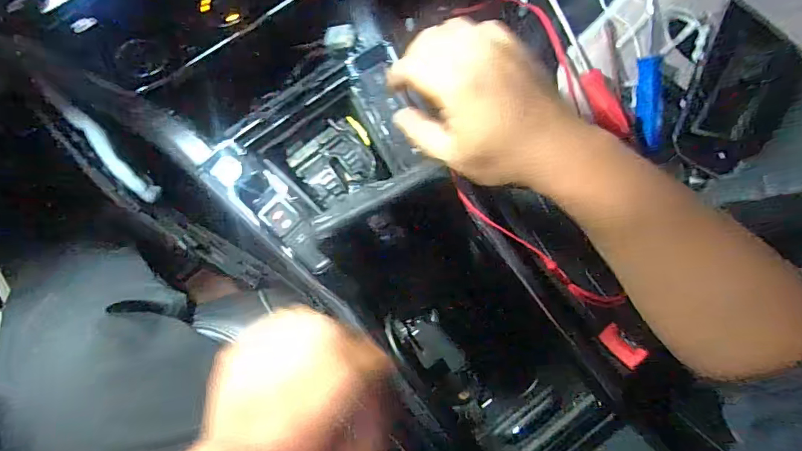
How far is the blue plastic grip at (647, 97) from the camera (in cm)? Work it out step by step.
Opposite edges: (649, 55), (649, 148)
Actual span ≈ 9.7 cm
Apparent span = 148 - 55 = 93 px
Focal length ≈ 440 px
Distance from the camera = focal length * actual span / apparent span = 440 * 9.7 / 93 = 45.9 cm
